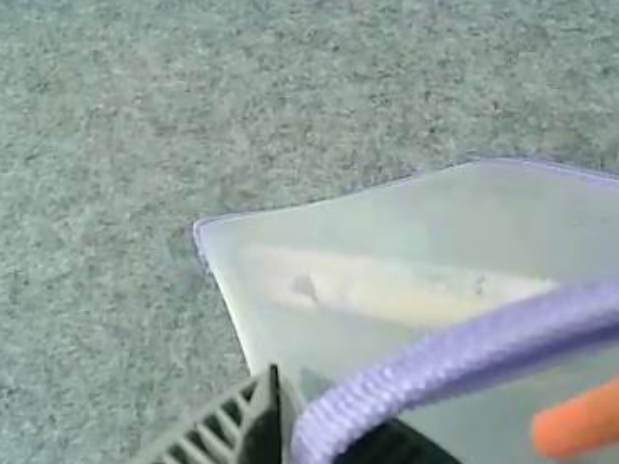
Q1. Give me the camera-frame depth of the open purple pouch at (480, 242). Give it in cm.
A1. 27.6 cm

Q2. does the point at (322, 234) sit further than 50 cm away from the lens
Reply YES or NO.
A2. NO

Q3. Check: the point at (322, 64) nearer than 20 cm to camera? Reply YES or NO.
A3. NO

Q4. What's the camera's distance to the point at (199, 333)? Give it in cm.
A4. 29.5 cm

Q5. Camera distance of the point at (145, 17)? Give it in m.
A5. 0.362 m

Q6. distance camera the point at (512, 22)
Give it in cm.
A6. 34.1 cm

